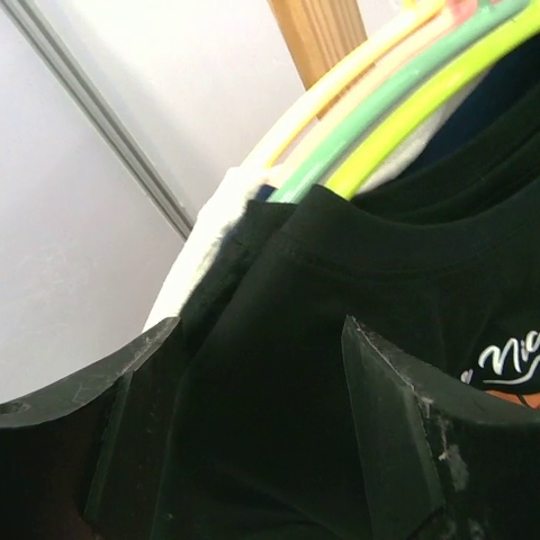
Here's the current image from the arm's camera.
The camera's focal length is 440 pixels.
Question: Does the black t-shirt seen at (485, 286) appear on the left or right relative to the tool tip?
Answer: Should be right.

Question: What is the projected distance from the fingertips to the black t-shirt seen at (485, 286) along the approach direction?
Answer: Approx. 38 millimetres.

